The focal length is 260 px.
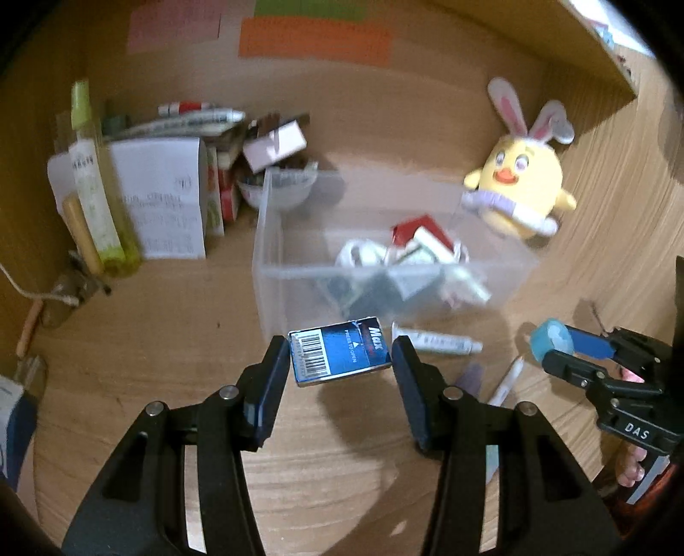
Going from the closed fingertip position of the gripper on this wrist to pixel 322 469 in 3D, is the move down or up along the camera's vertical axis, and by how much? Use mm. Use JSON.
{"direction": "down", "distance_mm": 87}

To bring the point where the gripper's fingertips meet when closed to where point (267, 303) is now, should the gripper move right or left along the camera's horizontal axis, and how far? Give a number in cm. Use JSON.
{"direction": "left", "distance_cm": 4.9}

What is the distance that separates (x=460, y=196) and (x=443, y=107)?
6.39 inches

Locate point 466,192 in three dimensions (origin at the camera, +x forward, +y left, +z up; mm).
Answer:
(311, -167, 113)

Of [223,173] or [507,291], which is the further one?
[223,173]

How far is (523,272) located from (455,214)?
155mm

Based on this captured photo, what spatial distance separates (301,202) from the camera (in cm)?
29.2

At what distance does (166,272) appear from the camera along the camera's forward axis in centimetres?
23.9

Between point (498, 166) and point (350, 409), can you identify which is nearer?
point (350, 409)

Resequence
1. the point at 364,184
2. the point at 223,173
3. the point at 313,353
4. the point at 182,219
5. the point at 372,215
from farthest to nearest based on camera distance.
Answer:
the point at 372,215 > the point at 364,184 > the point at 223,173 > the point at 182,219 > the point at 313,353

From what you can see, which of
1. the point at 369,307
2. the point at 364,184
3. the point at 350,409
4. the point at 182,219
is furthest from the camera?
the point at 364,184

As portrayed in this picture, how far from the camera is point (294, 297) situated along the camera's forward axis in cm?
17.1

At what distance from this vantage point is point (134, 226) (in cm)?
22.3

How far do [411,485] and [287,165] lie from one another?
1.161 feet

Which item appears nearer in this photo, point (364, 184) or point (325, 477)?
point (325, 477)

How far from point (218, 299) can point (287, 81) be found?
0.29 metres

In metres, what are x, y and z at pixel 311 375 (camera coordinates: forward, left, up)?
(0.115, 0.014, -0.045)

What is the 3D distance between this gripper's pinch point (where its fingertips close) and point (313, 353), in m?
0.02

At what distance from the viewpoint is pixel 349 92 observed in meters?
0.30

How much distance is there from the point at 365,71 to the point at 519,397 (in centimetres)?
43.0

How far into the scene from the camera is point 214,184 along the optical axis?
256mm

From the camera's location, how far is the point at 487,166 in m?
0.37

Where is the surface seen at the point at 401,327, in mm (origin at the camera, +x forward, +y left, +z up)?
(226, -53, -44)

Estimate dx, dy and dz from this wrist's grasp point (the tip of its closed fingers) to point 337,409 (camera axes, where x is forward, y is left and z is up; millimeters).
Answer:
(37, 2, -58)

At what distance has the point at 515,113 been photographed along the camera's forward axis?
306 mm

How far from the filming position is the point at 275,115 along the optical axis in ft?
0.90

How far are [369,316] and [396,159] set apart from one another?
0.968 ft
